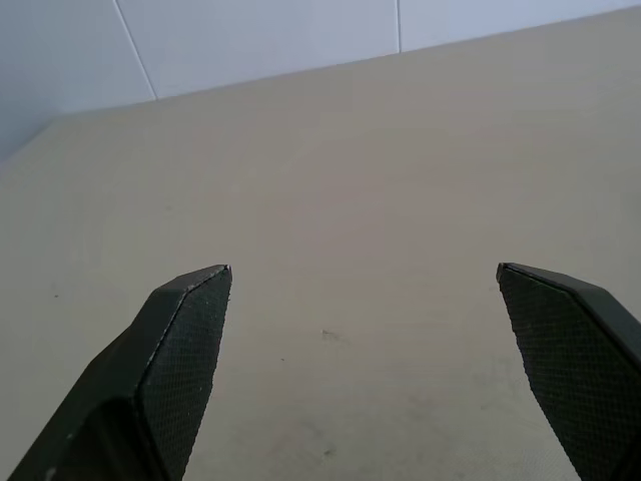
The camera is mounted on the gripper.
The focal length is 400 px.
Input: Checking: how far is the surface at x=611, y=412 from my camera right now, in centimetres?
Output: Around 6.3 cm.
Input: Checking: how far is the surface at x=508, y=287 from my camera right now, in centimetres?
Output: Around 9.8 cm.
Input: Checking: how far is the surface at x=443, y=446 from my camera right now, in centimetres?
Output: Around 14.8 cm.
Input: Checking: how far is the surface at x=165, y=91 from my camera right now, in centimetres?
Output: Around 60.8 cm.
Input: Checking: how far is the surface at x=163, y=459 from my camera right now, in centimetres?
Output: Around 6.3 cm.
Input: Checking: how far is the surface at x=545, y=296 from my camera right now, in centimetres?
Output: Around 8.2 cm.
